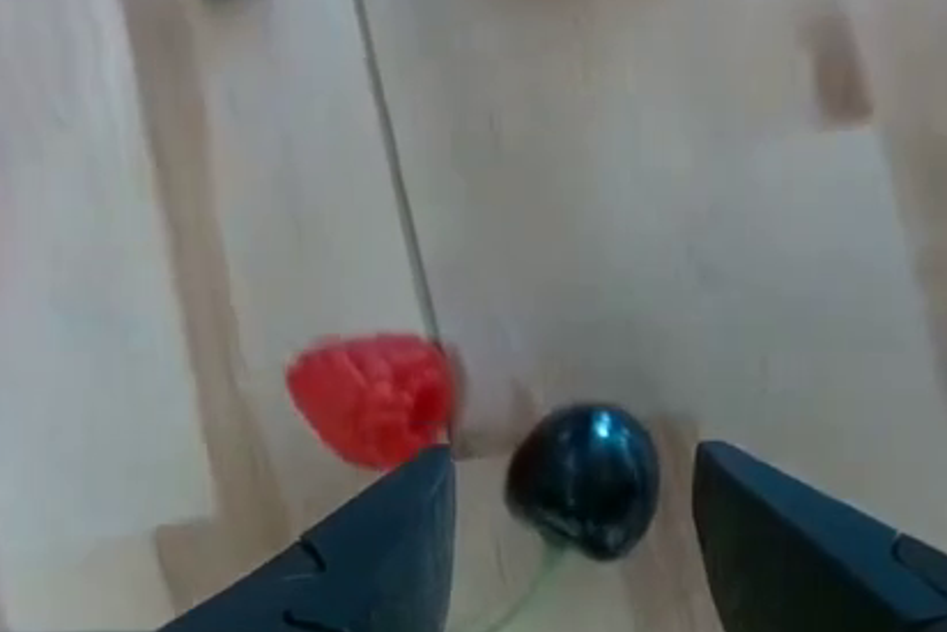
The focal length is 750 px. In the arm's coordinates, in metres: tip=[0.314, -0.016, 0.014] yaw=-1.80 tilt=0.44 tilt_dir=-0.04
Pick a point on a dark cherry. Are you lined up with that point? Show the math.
Dark cherry: pixel (584, 481)
Where the gripper would land: (590, 484)
Gap right in the picture ≈ 0.000 m
Gap up in the picture ≈ 0.001 m
Picture right, in the arm's axes = (cos(yaw), sin(yaw)) = (cos(-1.80), sin(-1.80)) = (-0.227, -0.974)
Picture up, in the arm's axes = (-sin(yaw), cos(yaw)) = (0.974, -0.227)
Move = gap right * picture right + gap up * picture up = 0.000 * (-0.227, -0.974) + 0.001 * (0.974, -0.227) = (0.001, 0.000) m
Goal = tip + move = (0.314, -0.016) + (0.001, 0.000) = (0.315, -0.016) m
Length of the move = sqrt(0.001^2 + 0.000^2) = 0.001 m
Lined up (within 0.02 m)? 0.001 < 0.02, so yes
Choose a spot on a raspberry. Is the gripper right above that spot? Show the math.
Raspberry: pixel (371, 398)
Where the gripper would land: (590, 484)
Gap right in the picture ≈ -0.034 m
Gap up in the picture ≈ 0.014 m
Picture right, in the arm's axes = (cos(yaw), sin(yaw)) = (cos(-1.80), sin(-1.80)) = (-0.227, -0.974)
Picture up, in the arm's axes = (-sin(yaw), cos(yaw)) = (0.974, -0.227)
Move = gap right * picture right + gap up * picture up = -0.034 * (-0.227, -0.974) + 0.014 * (0.974, -0.227) = (0.021, 0.030) m
Goal = tip + move = (0.314, -0.016) + (0.021, 0.030) = (0.335, 0.014) m
Length of the move = sqrt(0.021^2 + 0.030^2) = 0.037 m
Lined up (within 0.02 m)? 0.037 >= 0.02, so no
